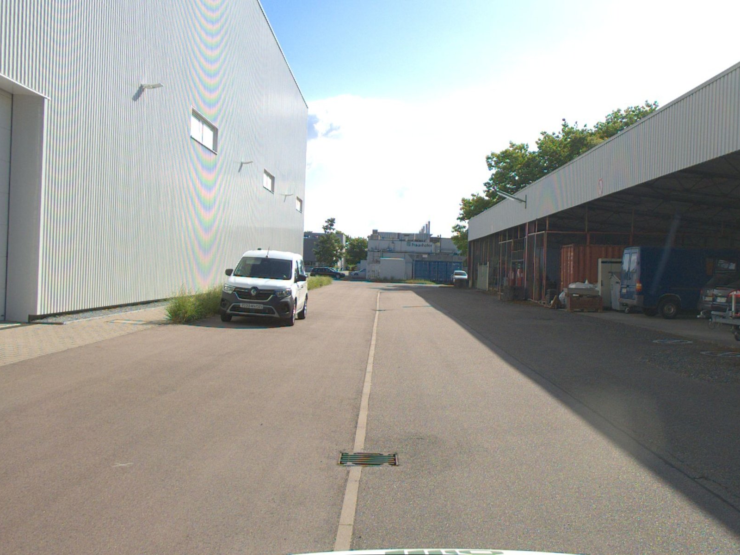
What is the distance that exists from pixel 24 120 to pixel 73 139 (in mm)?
1510

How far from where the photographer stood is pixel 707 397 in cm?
884

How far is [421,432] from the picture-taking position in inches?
284

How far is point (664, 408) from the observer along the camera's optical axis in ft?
26.7

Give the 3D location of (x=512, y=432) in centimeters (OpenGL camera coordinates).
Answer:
(138, -143, -719)

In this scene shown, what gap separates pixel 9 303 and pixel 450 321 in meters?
11.7

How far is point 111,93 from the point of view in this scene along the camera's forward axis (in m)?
19.1

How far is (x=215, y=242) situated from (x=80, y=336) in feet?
58.1

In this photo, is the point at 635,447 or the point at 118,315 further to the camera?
the point at 118,315

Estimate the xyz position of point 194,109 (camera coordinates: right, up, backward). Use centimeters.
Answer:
(-629, 578, -2718)

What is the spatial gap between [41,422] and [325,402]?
3.15m

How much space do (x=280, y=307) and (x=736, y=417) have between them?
39.7 ft

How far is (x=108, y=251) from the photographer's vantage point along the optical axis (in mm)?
19289

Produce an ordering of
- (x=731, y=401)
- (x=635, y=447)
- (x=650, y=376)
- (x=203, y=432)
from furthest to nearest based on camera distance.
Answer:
(x=650, y=376), (x=731, y=401), (x=203, y=432), (x=635, y=447)

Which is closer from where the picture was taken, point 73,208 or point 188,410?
point 188,410

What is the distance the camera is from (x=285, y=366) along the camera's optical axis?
1151cm

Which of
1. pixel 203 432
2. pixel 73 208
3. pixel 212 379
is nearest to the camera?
pixel 203 432

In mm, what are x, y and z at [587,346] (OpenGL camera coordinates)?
(4405, -1330, -14936)

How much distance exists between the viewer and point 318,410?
8.25m

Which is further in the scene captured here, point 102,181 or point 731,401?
point 102,181

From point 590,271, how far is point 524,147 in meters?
44.0

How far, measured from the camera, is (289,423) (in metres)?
7.53

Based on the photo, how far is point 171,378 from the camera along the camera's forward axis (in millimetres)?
9822
